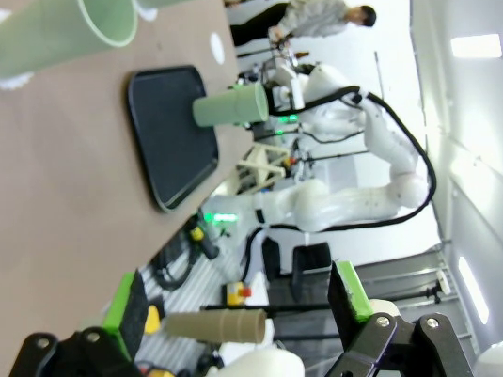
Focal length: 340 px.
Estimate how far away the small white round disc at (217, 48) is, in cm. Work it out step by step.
Physical span: about 10.8 cm
Edges: (212, 32), (222, 64)
Apparent span = sqrt((222 - 212)^2 + (64 - 32)^2) = 34 px
Distance = focal length * physical span / apparent span = 340 * 10.8 / 34 = 108.0 cm
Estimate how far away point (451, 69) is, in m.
2.863
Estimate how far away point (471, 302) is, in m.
2.887
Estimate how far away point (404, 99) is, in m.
3.106
